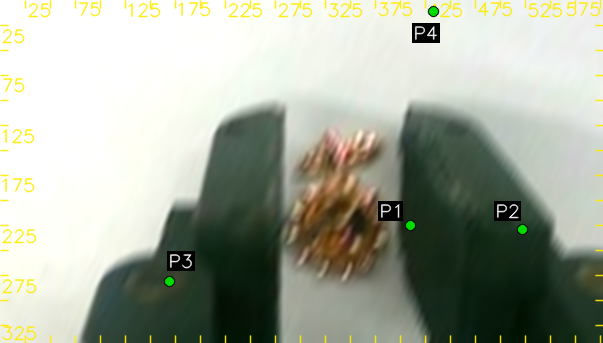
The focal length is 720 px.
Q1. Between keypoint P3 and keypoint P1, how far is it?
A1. Around 3.3cm.

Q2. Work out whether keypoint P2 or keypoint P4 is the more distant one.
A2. Probably keypoint P4.

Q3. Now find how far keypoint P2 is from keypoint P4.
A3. Estimated: 5.0cm.

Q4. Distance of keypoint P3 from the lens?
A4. Its depth is about 6.9cm.

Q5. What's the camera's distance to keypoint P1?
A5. The depth is 9.0cm.

